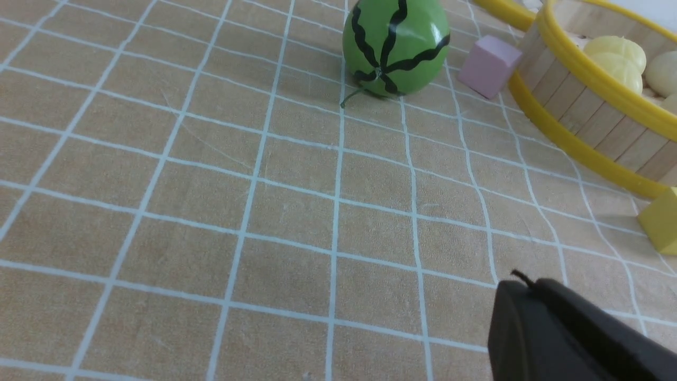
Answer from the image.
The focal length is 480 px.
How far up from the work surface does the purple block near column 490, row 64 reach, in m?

approximately 0.033 metres

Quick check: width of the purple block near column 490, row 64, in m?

approximately 0.037 metres

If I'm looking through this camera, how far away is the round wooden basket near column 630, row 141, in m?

approximately 0.353 metres

